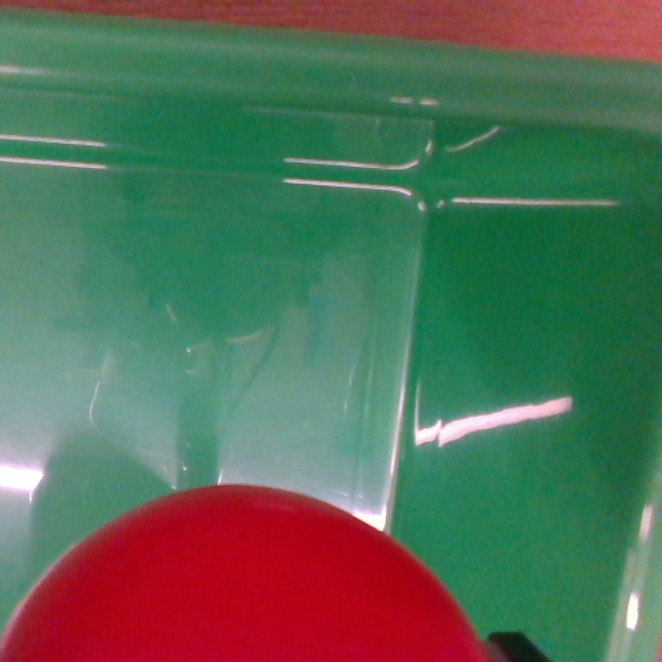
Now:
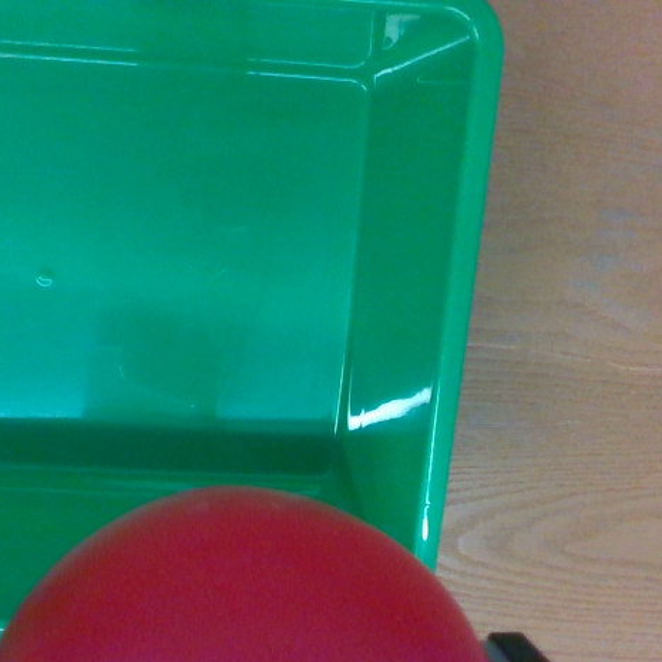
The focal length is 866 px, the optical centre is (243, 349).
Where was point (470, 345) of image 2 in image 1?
hidden
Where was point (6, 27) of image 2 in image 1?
out of view
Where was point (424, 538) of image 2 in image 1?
out of view
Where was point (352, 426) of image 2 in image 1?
out of view
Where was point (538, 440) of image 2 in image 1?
out of view
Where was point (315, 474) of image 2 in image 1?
out of view
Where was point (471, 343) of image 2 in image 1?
hidden
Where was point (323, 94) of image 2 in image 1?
[352, 209]
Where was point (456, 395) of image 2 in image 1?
out of view
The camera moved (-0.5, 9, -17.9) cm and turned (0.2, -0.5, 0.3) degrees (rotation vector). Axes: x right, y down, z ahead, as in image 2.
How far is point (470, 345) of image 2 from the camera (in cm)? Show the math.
Match in image 1: hidden, so can't triangulate
Estimated depth ≈ 50.6 cm
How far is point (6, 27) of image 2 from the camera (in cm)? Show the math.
Match in image 1: out of view, so can't triangulate
Estimated depth ≈ 44.1 cm
